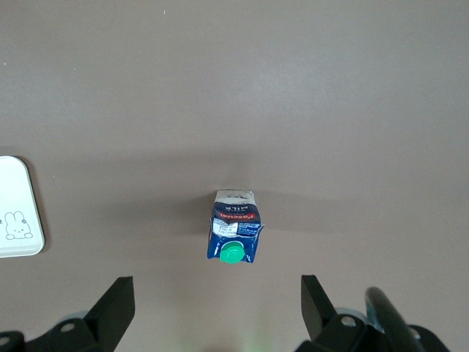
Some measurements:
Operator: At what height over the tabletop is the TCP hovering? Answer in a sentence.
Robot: I'd estimate 42.0 cm.
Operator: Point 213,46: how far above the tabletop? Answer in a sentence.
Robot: It's 0.0 cm up.
